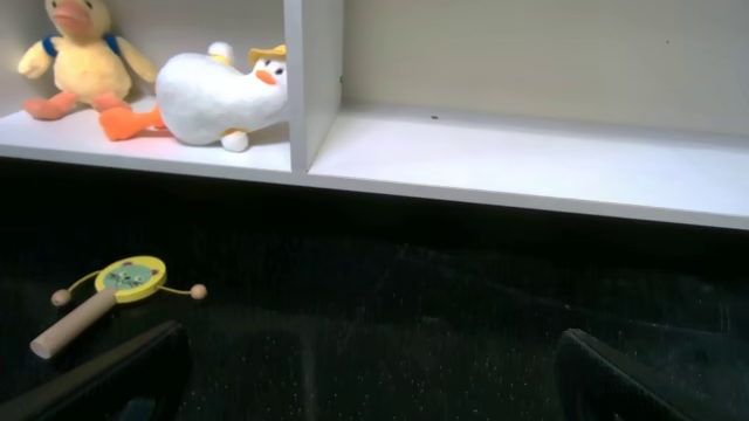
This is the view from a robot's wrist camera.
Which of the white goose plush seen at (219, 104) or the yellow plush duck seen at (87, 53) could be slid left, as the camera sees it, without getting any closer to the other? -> the yellow plush duck
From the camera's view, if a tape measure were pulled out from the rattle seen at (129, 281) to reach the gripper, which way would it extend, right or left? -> right
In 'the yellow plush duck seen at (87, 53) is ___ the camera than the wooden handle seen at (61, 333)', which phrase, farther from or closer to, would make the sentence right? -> farther from
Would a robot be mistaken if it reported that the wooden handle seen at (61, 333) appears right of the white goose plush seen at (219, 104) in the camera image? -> yes
